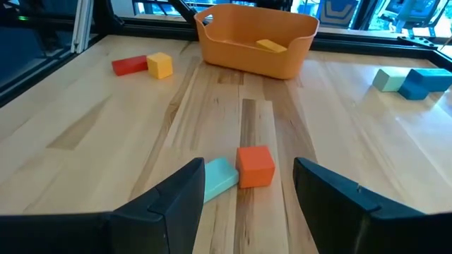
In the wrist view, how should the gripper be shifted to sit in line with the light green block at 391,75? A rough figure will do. Translate 10 inches right and 0 inches up.
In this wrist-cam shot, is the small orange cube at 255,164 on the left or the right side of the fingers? Right, as far as I can tell.
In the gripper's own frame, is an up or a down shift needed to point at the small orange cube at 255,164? The gripper should go down.
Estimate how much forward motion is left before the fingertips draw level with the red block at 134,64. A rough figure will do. Approximately 12 inches.
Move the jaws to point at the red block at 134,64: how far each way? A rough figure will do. You'd go 7 inches left and 1 inch up.
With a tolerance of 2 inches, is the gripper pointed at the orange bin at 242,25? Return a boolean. False
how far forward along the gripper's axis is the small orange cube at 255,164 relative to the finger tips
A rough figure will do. Estimated 4 inches.
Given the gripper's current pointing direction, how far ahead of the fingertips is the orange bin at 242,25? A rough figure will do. 17 inches or so.
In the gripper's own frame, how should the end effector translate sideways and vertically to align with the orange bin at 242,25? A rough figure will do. It's 1 inch right and 4 inches up.
